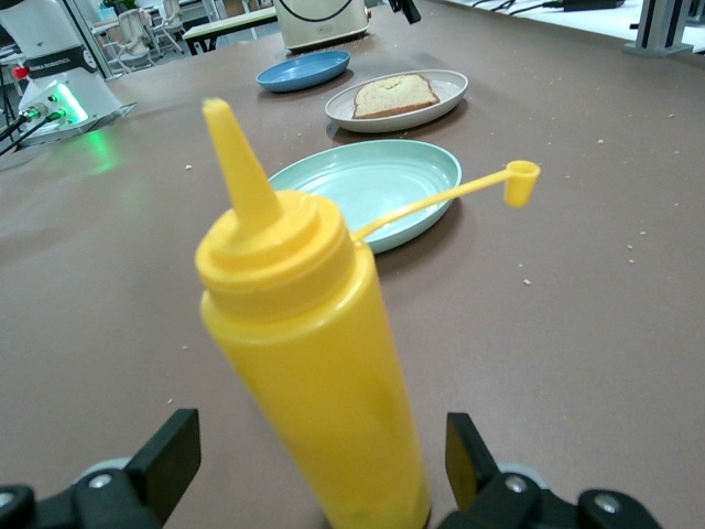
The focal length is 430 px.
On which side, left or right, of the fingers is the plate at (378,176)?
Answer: right
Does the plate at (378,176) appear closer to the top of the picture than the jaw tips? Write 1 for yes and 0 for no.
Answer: 1
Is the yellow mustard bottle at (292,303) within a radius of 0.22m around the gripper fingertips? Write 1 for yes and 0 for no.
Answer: 1
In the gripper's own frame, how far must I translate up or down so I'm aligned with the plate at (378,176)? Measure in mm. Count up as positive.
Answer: 118
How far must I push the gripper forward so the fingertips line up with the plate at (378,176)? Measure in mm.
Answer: 284
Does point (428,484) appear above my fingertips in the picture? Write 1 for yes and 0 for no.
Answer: 0
